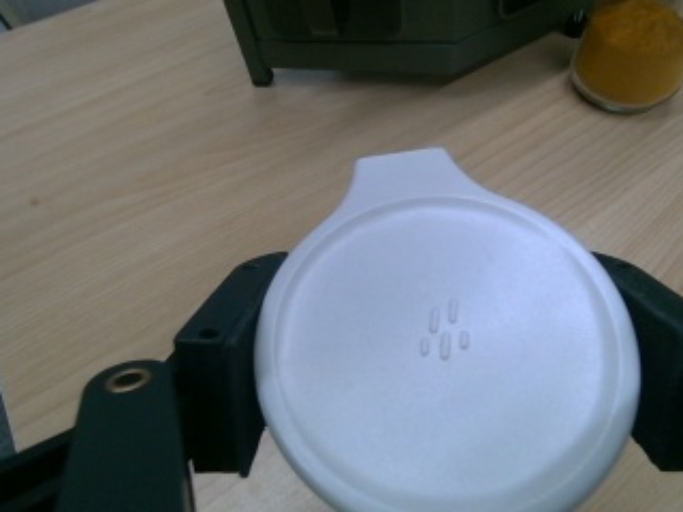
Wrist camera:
(1) How much greater is the camera distance to the spot at pixel column 607, row 54 than to the spot at pixel column 56, row 459? Reply in plain English.
Solution: Around 28 cm, I think.
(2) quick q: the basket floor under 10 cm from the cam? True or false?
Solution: This photo doesn't show any basket floor.
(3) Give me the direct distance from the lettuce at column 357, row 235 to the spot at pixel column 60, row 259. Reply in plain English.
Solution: I can't tell, because I don't see any lettuce.
(4) What's the range from the camera to the spot at pixel column 487, row 156? Reply in plain English.
Solution: Somewhere near 37 cm.
